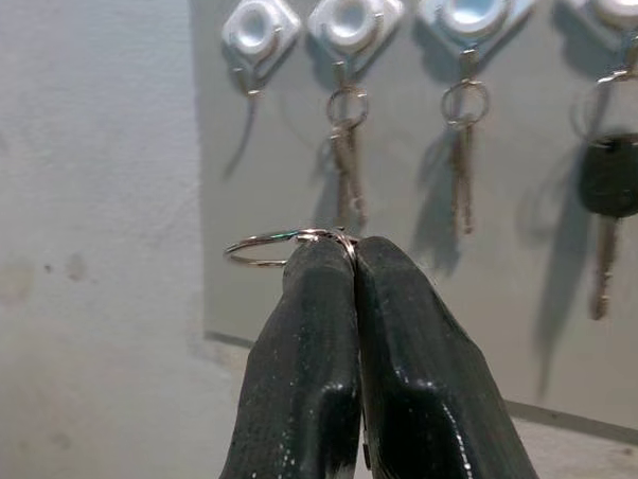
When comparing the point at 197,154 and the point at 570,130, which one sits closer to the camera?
the point at 570,130

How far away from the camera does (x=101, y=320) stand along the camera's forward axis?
14.86 inches

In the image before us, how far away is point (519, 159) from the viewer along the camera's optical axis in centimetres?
20.2

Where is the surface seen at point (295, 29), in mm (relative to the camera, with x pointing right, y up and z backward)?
(-14, 119, -238)

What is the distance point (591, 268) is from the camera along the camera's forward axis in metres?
0.198

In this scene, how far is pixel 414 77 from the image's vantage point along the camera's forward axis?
21.6cm

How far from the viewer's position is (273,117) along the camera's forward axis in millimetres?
257

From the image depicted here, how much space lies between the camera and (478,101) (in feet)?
0.668

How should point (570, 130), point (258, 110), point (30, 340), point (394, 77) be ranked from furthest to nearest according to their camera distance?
1. point (30, 340)
2. point (258, 110)
3. point (394, 77)
4. point (570, 130)

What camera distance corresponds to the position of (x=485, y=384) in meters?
0.063

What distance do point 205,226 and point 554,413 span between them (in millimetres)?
239

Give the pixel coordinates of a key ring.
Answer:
(275, 238)

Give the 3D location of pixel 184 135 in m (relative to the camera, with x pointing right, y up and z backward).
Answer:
(-0.094, 0.073, -0.295)

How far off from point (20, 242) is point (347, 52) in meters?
0.372

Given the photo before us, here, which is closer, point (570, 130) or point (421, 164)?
point (570, 130)

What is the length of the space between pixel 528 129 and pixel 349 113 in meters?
0.090

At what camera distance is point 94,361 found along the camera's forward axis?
1.288 ft

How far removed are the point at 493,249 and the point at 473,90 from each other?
0.258 ft
